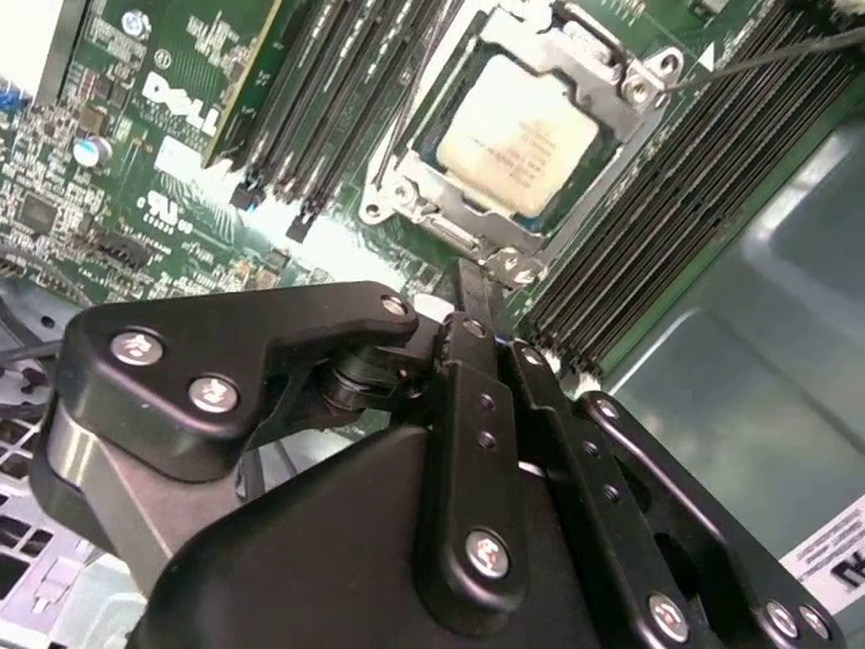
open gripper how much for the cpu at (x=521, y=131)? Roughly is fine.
About 4 cm.
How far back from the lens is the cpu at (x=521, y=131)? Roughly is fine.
About 18 cm.
